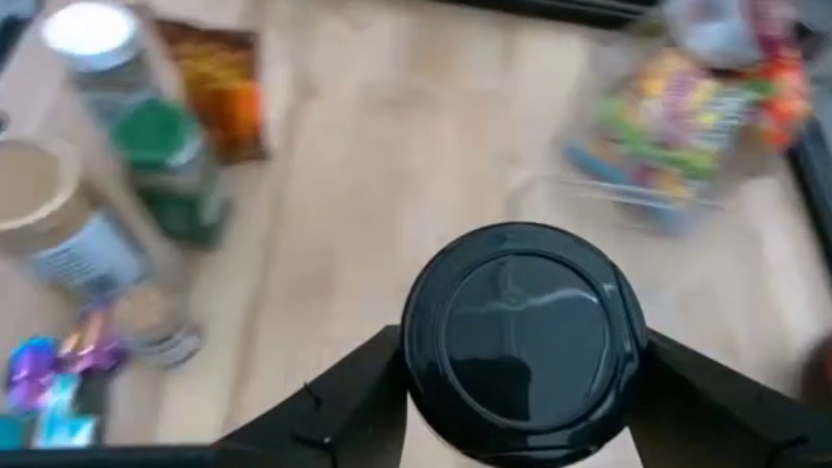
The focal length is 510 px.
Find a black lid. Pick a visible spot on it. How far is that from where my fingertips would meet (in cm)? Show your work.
Where the fingertips would meet: pixel (513, 342), depth ≈ 10.9 cm
Black lid: pixel (431, 383), depth ≈ 8.9 cm
Forward = object depth - fingertip depth = 8.9 - 10.9 = -2.0 cm
Right of the fingertips ≈ -1.6 cm
Down from the fingertips ≈ 0.4 cm
Straight-line distance = √(forward² + right² + down²) = √((-2.0)² + (-1.6)² + 0.4²) = 2.6 cm
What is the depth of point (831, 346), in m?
0.360
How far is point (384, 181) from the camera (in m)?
0.426
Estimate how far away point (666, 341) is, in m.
0.094
